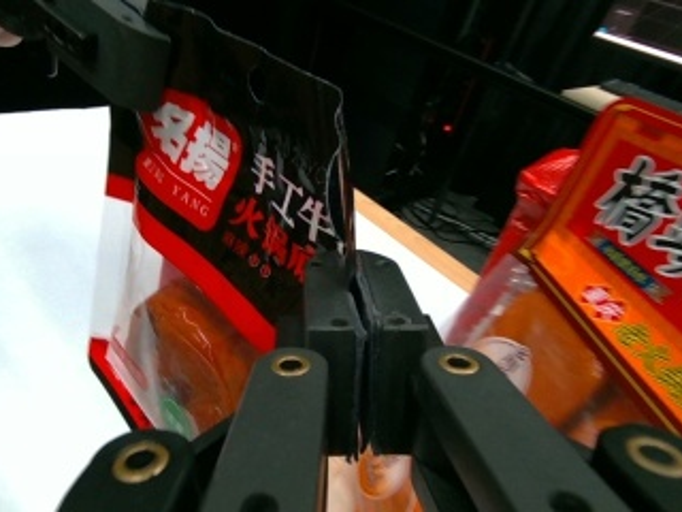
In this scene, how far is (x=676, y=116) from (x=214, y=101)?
0.182 meters

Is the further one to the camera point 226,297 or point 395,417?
point 226,297

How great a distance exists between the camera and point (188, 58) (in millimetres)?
124

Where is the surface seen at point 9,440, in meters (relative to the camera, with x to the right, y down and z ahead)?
(-0.188, 0.105, 0.247)

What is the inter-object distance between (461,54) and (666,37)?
24.66 inches

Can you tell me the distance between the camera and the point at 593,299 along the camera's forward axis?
0.196 metres

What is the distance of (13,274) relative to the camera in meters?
0.337

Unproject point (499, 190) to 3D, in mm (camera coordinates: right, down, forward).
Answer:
(719, -297, 2168)

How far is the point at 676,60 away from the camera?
133.3 cm

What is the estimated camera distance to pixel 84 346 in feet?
1.011

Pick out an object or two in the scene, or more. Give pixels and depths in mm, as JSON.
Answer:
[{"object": "black sauce pouch", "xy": [220, 214], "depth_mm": 123}]

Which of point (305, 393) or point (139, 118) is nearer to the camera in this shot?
point (305, 393)

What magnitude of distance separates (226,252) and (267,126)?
4.1cm

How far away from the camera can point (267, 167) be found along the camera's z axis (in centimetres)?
10.4

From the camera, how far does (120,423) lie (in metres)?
0.274

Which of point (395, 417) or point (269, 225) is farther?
point (269, 225)

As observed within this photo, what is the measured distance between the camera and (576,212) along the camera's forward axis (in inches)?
8.87

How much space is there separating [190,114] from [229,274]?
0.044 m
